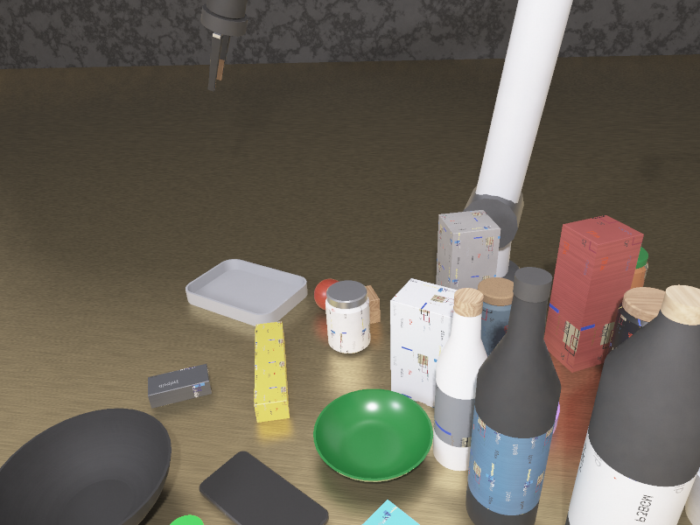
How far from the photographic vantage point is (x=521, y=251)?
110.7 cm

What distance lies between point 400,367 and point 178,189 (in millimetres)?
1029

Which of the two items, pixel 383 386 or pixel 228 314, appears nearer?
pixel 383 386

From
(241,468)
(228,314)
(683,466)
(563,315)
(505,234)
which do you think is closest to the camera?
(683,466)

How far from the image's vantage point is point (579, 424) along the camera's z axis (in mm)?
692

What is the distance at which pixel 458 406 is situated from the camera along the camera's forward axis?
23.19 inches

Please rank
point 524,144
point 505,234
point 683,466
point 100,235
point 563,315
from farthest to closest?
1. point 100,235
2. point 505,234
3. point 524,144
4. point 563,315
5. point 683,466

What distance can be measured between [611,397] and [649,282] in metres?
0.653

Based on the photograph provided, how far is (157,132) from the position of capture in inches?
81.88

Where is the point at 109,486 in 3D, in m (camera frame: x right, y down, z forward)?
(-0.288, 0.269, 0.636)

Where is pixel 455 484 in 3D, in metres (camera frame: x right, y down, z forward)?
(0.124, 0.260, 0.622)

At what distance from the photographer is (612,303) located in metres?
0.737

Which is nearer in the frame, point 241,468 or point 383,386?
point 241,468

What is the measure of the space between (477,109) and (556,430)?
1722 millimetres

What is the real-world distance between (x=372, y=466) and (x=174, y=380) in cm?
31.6

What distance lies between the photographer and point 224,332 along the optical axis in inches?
35.68

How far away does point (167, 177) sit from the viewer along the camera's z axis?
161.5cm

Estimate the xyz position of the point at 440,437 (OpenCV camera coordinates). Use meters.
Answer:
(0.107, 0.208, 0.629)

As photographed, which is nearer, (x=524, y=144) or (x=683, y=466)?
(x=683, y=466)

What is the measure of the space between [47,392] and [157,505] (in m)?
0.303

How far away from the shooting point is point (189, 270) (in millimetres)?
1099

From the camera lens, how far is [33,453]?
0.624 meters

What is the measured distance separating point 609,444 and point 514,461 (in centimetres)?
9.3
